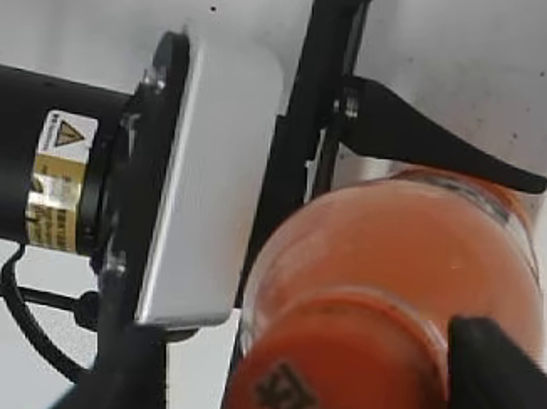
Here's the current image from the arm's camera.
Q: If you pan a magnifier upward starting at the photo's bottom edge, which of the orange cap @ (336, 398) or the bottle @ (358, 285) does it pass over first?
A: The orange cap
Q: Which border of the frame, left or right, lies nearest the bottle @ (358, 285)?
A: Right
Q: Using the usual image convention with the origin at the top-left corner, which has a smaller row index: the bottle @ (358, 285) or the orange cap @ (336, 398)?
A: The bottle
